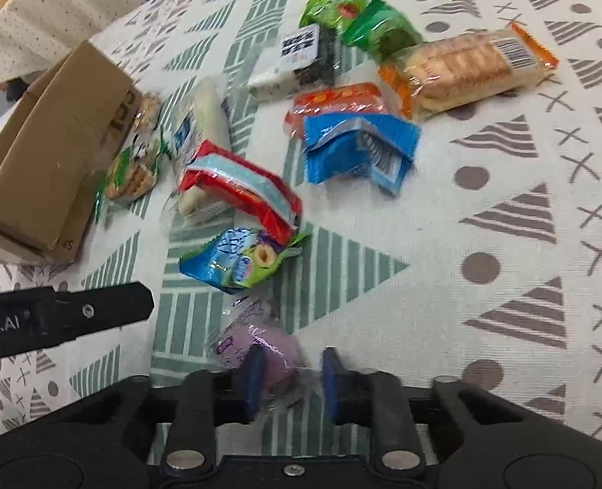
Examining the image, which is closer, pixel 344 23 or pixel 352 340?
pixel 352 340

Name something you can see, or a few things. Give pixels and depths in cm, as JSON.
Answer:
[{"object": "purple bun packet", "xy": [271, 351], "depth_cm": 13.2}]

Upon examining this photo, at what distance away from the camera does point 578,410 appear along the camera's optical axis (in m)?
0.10

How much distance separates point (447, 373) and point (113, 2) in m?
1.08

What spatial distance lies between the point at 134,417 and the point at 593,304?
0.17m

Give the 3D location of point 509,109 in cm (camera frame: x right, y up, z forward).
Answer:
(11.1, 7.3, 16.4)

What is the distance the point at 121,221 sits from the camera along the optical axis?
0.853ft

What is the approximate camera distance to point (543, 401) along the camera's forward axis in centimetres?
11.1

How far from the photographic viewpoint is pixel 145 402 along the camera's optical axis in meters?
0.08

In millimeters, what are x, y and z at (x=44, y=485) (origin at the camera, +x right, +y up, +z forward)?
(-41, -38, 38)

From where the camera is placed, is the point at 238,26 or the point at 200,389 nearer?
the point at 200,389

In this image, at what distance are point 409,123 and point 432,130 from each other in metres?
0.01

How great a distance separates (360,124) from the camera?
0.16m

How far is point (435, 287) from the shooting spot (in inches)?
5.85

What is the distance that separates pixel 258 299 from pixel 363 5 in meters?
0.22

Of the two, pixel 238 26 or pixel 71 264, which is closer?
pixel 71 264

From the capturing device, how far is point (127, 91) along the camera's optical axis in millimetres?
303

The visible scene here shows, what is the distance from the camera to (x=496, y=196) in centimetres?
15.1
